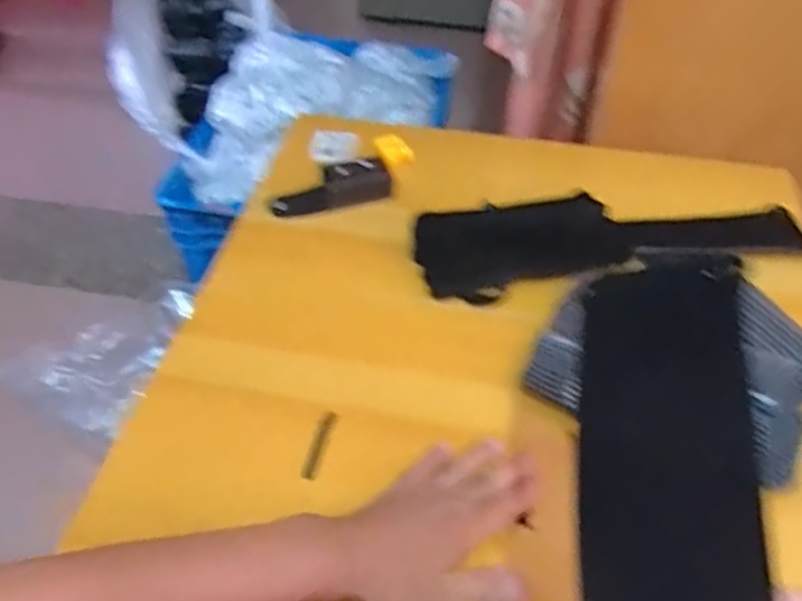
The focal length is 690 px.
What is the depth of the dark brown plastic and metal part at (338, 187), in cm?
74.2
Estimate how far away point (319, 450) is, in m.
0.543
